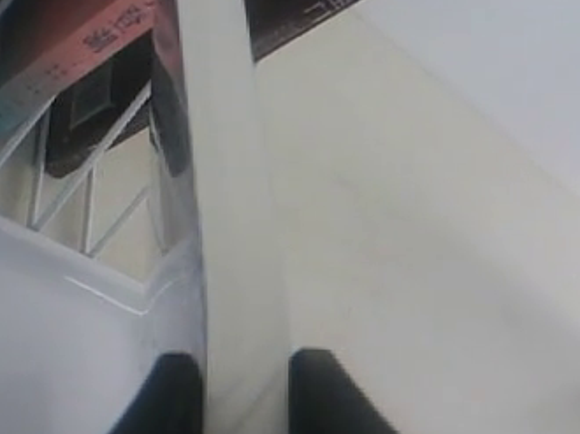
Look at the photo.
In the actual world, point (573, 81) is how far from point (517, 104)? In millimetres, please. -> approx. 61 millimetres
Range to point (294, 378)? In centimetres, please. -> approx. 10.6 centimetres
